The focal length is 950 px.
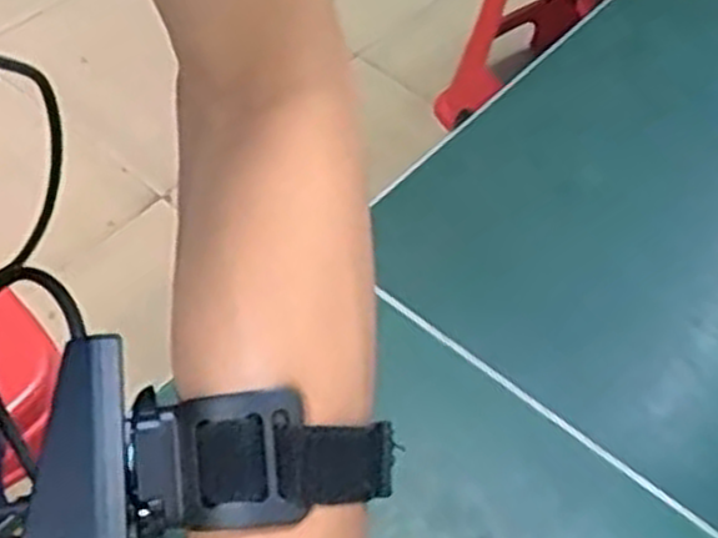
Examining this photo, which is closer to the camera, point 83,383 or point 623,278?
point 83,383

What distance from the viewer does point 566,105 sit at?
2.447 ft

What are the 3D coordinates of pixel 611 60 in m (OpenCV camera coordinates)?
(0.202, -0.166, 0.741)

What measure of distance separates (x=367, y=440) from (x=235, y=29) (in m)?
0.12

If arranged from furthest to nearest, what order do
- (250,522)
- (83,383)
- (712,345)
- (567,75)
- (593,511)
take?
(567,75)
(712,345)
(593,511)
(83,383)
(250,522)

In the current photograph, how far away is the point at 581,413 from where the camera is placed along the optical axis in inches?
21.48

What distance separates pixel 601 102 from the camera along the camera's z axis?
0.74m

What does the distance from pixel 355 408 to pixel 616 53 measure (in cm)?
55.7

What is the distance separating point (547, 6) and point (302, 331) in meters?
1.67

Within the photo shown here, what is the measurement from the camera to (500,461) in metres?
0.53

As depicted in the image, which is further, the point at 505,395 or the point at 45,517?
the point at 505,395

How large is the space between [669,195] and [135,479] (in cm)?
49.8

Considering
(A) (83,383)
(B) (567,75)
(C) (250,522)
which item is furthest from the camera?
(B) (567,75)

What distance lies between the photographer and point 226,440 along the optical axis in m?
0.26

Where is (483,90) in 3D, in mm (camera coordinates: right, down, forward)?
(229, -326, 1707)

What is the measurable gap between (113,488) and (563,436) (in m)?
0.33

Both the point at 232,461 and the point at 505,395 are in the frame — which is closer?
the point at 232,461

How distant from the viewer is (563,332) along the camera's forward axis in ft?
1.93

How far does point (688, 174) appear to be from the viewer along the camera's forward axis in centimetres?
68.1

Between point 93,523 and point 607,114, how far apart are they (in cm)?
56.5

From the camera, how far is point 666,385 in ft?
1.83

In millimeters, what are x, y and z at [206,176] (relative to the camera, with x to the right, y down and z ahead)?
(-45, -28, 284)

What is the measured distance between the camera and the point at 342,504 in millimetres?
262
